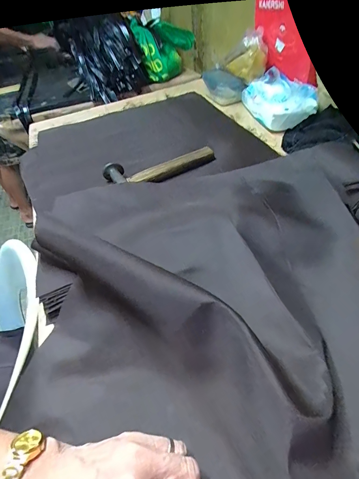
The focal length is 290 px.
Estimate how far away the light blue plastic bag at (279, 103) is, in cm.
68.9
